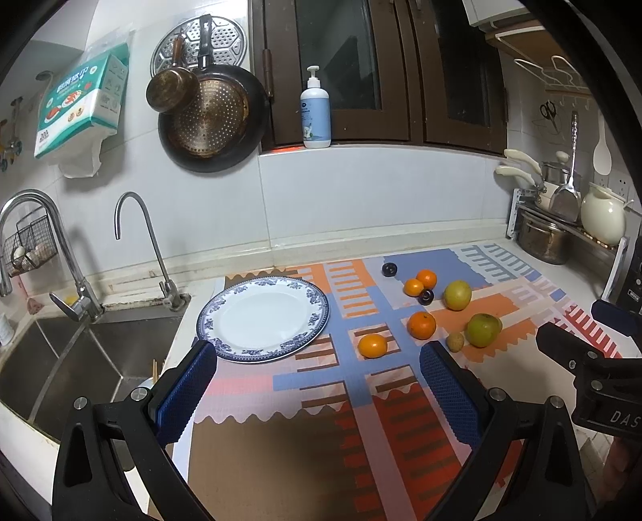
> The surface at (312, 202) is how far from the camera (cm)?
50.6 cm
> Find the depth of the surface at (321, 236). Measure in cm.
54.6 cm
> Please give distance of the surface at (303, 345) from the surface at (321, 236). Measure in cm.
29.1 cm
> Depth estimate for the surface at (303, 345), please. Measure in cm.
31.5 cm
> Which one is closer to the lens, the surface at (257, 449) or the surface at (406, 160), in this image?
the surface at (257, 449)
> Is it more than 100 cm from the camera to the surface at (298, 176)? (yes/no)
no
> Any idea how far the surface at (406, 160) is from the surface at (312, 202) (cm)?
23.3 cm
